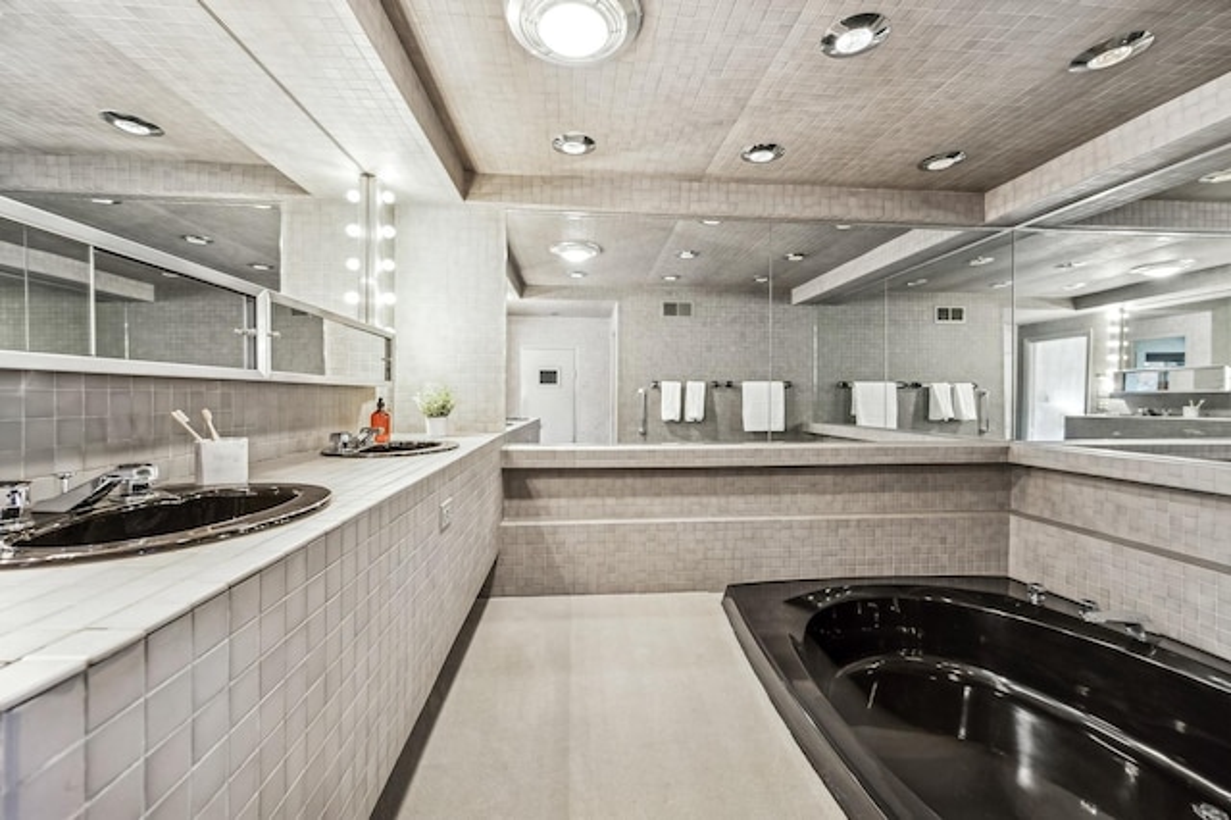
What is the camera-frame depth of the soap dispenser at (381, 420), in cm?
239.1
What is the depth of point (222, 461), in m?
1.240
